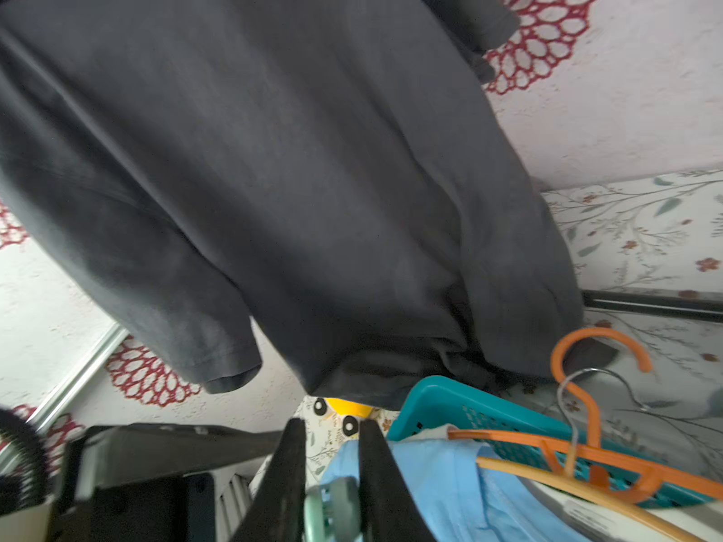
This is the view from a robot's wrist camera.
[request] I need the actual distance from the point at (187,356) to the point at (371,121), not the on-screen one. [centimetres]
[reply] 26.7 centimetres
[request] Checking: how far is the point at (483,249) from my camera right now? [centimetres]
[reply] 37.4 centimetres
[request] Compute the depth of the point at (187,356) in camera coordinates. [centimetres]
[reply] 23.7 centimetres
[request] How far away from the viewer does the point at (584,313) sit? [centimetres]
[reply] 39.7 centimetres
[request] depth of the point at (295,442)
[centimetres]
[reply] 8.1 centimetres
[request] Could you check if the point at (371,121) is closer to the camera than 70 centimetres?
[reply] yep
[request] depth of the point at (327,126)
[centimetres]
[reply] 26.8 centimetres
